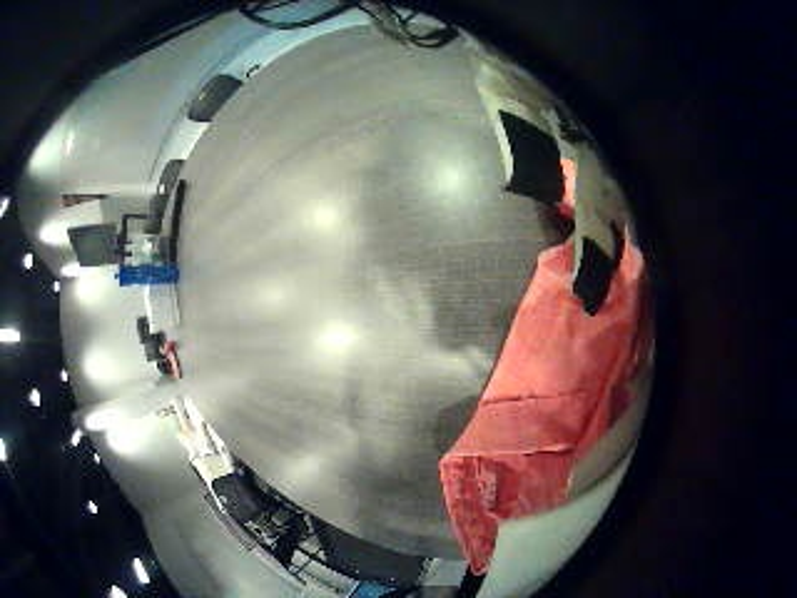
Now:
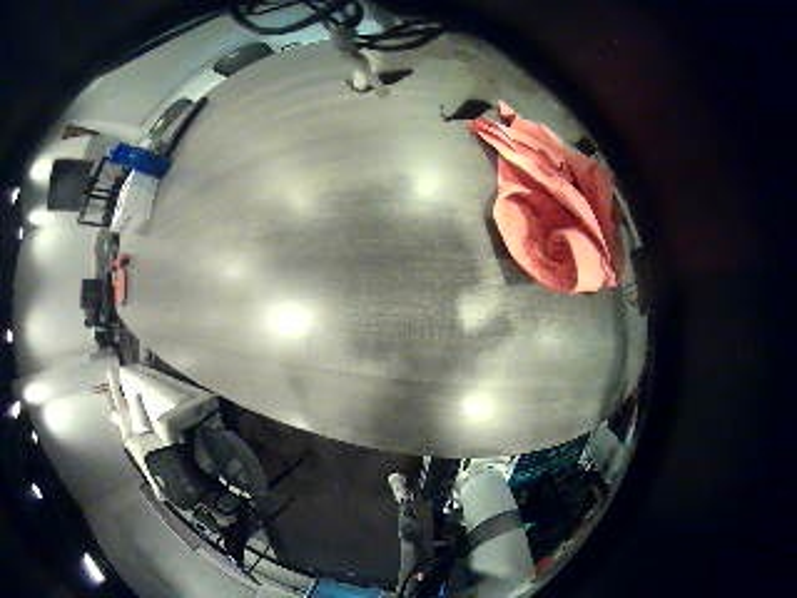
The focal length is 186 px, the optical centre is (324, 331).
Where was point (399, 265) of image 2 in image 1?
[352, 467]
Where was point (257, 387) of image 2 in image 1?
[282, 486]
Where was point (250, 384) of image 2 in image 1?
[278, 483]
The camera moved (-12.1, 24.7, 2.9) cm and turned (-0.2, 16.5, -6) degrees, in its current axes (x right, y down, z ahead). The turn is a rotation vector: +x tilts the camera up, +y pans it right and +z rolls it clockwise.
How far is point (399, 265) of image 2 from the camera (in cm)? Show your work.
Match in image 1: (352, 467)
Lens distortion: too large to triangulate
Estimated depth ≈ 18.0 cm
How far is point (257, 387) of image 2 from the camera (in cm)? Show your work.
Match in image 1: (282, 486)
Lens distortion: too large to triangulate
Estimated depth ≈ 26.4 cm
